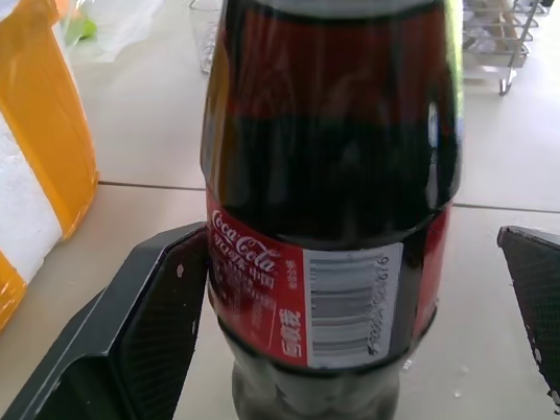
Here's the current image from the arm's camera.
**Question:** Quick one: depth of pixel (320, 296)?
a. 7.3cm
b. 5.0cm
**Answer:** a. 7.3cm

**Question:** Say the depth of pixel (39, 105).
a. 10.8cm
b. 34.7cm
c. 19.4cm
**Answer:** c. 19.4cm

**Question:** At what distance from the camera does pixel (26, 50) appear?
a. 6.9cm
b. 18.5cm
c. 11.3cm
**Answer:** b. 18.5cm

